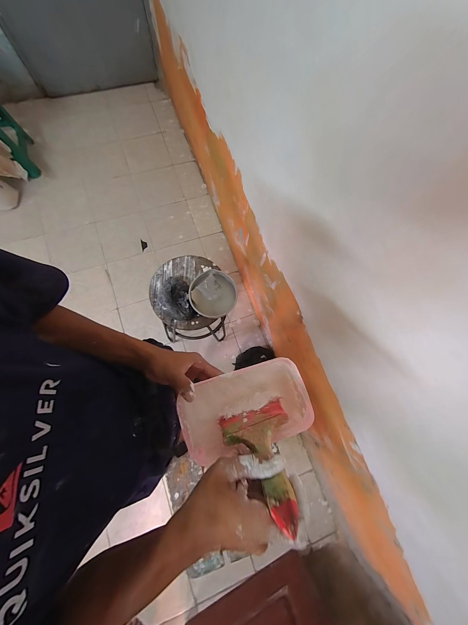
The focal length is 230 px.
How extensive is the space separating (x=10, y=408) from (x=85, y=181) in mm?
1834

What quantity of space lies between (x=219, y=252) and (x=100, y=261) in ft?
2.55

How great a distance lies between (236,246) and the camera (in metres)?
1.35

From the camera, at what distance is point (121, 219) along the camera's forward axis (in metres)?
1.62

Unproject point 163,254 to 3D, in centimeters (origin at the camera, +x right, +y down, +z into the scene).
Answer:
(-47.0, -39.0, 153.7)

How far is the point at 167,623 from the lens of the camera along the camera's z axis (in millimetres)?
1116

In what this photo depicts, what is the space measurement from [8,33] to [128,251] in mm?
1620

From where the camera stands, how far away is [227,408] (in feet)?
1.21

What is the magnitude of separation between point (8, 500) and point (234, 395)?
0.28m

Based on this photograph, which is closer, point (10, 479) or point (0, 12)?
point (10, 479)

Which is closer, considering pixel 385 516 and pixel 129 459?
pixel 129 459

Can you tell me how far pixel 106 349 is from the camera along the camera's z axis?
37.7 centimetres

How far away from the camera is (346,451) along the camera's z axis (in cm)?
81.1

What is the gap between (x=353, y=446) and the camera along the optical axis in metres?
0.76

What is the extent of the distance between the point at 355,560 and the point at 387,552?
0.48m

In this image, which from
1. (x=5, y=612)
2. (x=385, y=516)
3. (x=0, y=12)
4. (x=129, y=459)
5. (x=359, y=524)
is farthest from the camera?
(x=0, y=12)

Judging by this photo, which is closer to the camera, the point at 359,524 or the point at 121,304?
the point at 359,524

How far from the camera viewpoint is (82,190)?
1621mm

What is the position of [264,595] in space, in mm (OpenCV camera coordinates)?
(140, 1293, 1050)

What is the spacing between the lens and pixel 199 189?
5.540ft

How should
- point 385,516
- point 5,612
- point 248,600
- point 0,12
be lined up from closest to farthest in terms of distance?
point 5,612 → point 385,516 → point 248,600 → point 0,12

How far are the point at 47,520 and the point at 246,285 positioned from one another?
1.32 m

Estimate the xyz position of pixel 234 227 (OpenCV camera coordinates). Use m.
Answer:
(0.005, -0.476, 1.283)
